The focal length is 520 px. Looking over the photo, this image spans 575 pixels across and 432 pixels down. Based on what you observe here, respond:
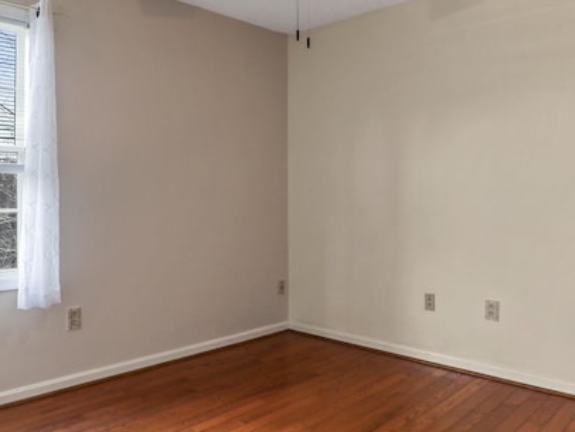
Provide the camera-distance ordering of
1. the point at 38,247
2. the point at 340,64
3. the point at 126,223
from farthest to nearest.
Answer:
1. the point at 340,64
2. the point at 126,223
3. the point at 38,247

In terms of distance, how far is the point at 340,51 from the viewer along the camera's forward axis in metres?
4.11

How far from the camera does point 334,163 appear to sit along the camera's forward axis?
166 inches

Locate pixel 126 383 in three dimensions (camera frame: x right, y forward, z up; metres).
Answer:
(-1.00, 3.29, -1.03)

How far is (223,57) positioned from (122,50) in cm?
86

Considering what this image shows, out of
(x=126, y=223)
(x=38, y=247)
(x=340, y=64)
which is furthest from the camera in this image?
(x=340, y=64)

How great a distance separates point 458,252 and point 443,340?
24.1 inches

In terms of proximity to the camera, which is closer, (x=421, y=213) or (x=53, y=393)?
(x=53, y=393)

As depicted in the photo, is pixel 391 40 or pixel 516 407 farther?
pixel 391 40

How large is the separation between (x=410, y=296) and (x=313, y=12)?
223cm

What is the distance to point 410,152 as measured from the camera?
3.76 meters

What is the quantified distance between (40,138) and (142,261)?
3.52 ft

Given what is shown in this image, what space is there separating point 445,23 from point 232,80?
1.61 metres

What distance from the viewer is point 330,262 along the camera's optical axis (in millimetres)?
4286

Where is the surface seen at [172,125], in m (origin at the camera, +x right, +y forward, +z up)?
(-0.82, 3.64, 0.64)

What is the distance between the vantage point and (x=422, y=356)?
147 inches

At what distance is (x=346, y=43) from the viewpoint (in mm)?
4076

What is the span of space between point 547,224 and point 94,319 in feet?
9.30

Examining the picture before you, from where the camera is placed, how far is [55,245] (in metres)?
2.93

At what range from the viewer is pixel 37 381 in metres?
3.07

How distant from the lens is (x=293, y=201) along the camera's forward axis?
178 inches

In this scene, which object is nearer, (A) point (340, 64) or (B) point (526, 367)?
(B) point (526, 367)

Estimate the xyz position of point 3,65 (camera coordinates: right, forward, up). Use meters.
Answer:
(-1.62, 2.89, 0.85)
